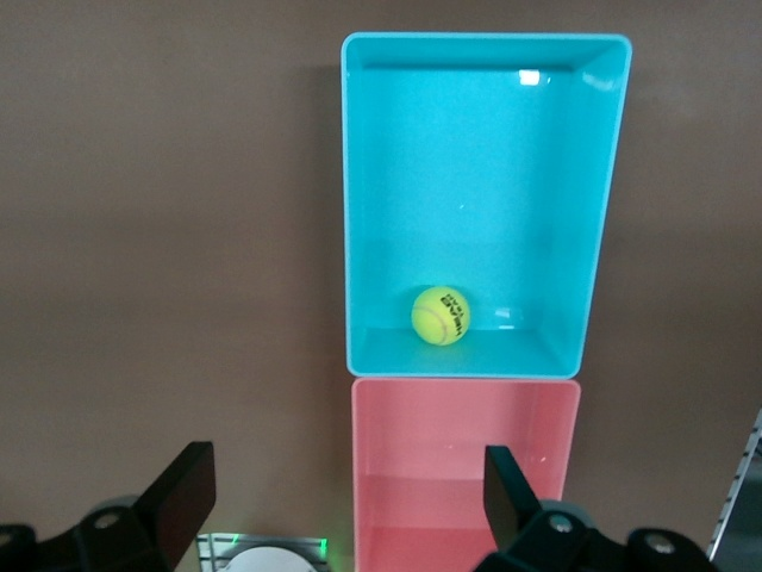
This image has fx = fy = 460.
Under 20 centimetres from my fingertips to the blue bin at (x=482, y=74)? True or false?
False

Under 20 centimetres from my fingertips to the tennis ball? True or false?
False

